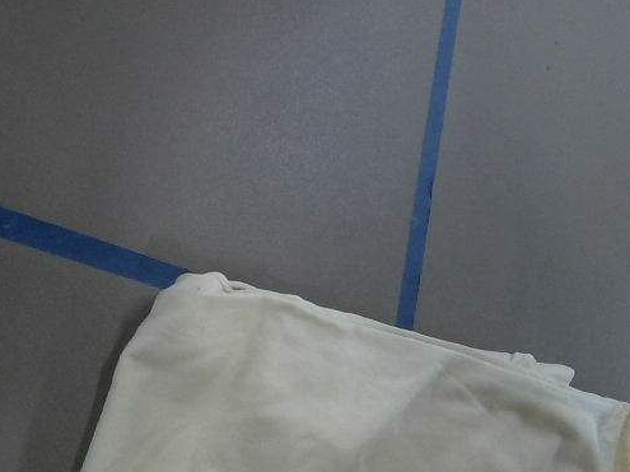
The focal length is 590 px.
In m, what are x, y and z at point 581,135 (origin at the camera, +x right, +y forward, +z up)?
(0.153, 0.353, 0.058)

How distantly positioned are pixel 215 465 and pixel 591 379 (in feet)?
0.695

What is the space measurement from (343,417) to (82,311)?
4.08 inches

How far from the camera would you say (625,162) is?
0.370m

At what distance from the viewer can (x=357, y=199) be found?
0.870ft

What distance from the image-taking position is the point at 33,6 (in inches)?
8.29

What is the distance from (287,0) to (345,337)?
0.496 feet

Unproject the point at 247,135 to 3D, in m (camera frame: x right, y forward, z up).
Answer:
(-0.028, 0.244, 0.041)

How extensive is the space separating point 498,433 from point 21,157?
221 mm

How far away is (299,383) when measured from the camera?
0.719 feet

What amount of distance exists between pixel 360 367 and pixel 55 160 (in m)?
0.137

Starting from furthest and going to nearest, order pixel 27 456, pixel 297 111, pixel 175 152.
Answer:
pixel 297 111 → pixel 175 152 → pixel 27 456

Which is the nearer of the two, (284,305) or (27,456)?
(27,456)

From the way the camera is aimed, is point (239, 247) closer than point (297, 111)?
Yes

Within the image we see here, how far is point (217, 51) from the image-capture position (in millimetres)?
245

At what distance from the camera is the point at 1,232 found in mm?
191

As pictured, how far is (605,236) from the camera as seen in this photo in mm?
345

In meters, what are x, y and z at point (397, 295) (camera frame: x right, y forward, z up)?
(0.037, 0.266, -0.027)

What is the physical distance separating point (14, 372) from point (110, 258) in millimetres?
49

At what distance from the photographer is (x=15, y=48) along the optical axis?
8.05 inches

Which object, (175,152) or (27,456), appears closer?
(27,456)

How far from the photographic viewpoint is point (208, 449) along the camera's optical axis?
7.95 inches

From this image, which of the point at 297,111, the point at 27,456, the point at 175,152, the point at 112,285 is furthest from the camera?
the point at 297,111
